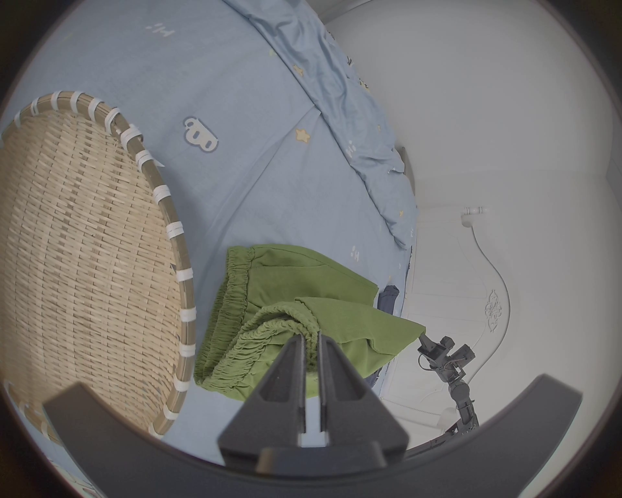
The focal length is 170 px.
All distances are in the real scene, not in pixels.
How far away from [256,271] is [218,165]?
14.0cm

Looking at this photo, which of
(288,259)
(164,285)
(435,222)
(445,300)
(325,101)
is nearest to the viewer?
(164,285)

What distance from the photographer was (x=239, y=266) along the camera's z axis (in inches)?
7.24

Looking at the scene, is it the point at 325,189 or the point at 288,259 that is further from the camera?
the point at 325,189

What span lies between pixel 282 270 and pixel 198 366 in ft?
0.54

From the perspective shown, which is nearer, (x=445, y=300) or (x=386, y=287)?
(x=386, y=287)

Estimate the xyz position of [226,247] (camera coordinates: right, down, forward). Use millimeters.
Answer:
(-101, -2, 189)

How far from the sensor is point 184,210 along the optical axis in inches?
5.92

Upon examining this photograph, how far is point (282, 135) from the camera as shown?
0.814 ft

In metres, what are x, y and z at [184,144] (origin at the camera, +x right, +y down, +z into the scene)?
(-0.143, -0.118, 0.142)

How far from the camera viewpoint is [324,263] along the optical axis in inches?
12.18

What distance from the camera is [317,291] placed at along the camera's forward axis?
0.955 ft

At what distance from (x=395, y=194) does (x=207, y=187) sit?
618 millimetres

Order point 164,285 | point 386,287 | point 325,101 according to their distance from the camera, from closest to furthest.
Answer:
point 164,285
point 325,101
point 386,287

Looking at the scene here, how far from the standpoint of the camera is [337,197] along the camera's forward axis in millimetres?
375

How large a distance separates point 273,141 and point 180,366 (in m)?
0.30

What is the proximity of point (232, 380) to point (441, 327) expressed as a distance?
3.478 feet

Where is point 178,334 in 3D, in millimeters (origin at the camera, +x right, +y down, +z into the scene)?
(-103, 67, 101)

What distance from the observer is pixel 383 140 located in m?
0.50

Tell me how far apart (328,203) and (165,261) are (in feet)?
0.99

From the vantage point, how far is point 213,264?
0.578ft

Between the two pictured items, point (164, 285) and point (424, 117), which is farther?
point (424, 117)

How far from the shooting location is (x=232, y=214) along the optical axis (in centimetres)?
19.3
